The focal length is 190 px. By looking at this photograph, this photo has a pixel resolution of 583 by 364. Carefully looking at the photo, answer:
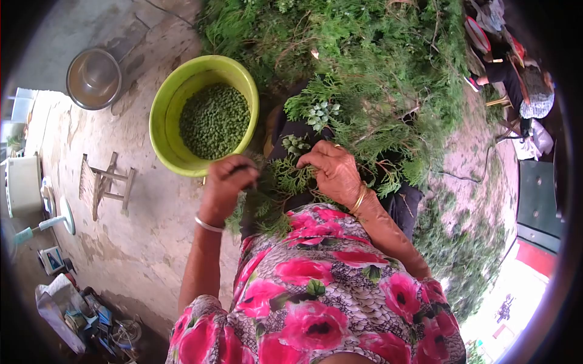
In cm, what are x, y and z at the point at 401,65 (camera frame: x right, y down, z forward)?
(56.7, -52.3, 65.0)

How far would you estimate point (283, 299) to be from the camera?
16.0 cm

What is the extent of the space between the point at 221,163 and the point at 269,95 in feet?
1.861

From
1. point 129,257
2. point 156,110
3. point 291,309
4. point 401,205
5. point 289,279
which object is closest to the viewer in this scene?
point 291,309

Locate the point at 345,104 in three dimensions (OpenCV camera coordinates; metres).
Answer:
(0.123, -0.139, 0.335)

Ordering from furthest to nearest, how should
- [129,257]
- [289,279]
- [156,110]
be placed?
[129,257] > [156,110] > [289,279]

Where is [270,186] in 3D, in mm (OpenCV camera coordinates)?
(-23, 21, 340)

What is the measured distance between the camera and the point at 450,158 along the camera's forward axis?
74.5 cm

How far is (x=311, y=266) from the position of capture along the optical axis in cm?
19.3

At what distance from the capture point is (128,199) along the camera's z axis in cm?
81.0

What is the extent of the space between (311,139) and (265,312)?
284 millimetres

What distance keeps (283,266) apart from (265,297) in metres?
0.046

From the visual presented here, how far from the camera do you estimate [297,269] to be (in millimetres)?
193

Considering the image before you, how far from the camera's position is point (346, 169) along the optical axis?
28.2 centimetres

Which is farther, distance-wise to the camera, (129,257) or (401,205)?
(129,257)

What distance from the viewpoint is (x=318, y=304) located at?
154 millimetres

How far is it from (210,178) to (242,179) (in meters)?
0.051

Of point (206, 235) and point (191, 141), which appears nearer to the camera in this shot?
point (206, 235)

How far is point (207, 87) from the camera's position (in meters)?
0.717

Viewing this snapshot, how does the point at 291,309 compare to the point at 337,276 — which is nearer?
the point at 291,309

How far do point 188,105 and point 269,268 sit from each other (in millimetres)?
788

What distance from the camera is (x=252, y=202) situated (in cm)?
31.2

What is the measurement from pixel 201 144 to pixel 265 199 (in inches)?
22.07
